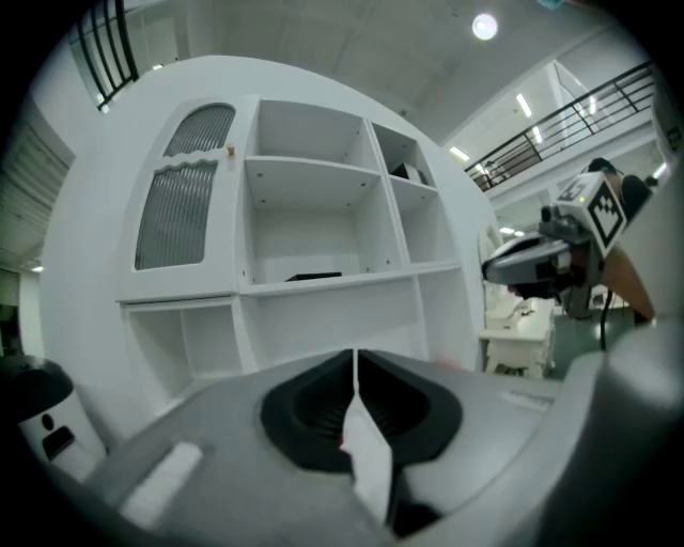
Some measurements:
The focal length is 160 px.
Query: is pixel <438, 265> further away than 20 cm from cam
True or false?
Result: true
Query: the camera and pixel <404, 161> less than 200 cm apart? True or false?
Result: true
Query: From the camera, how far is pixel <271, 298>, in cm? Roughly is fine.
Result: 52 cm
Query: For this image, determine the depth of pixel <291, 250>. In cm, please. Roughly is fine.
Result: 57 cm
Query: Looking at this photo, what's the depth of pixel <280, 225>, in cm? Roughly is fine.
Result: 56 cm
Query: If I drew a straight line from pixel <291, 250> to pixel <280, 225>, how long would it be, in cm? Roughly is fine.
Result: 10 cm
